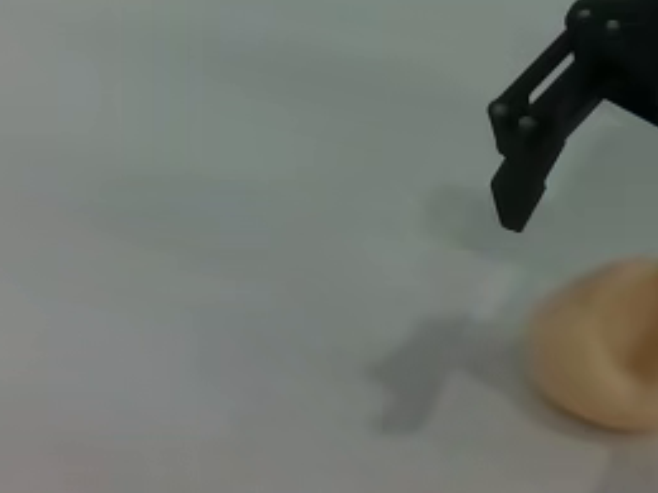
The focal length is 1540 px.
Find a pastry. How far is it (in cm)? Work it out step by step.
Pixel: (616, 340)
Endpoints: (611, 431), (621, 259)
Size in pixels = √((621 - 611)² + (431 - 259)²) = 172 px
Physical size ≈ 5.4 cm
Depth = focal length × physical size / size in pixels = 1540 × 5.4 / 172 = 48.3 cm
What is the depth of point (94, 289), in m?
0.53
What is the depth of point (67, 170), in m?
0.61
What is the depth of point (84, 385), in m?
0.48
